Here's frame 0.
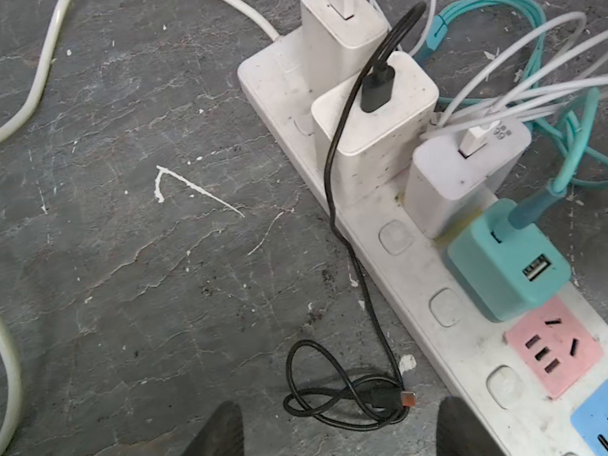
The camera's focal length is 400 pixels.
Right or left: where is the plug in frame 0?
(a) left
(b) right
b
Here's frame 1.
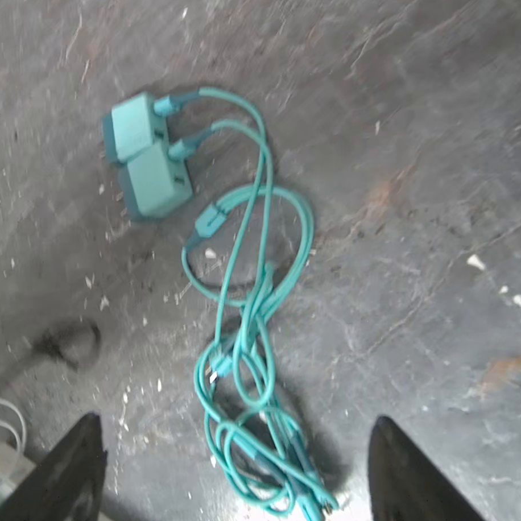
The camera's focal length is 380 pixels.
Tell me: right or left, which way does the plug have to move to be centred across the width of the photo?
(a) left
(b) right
b
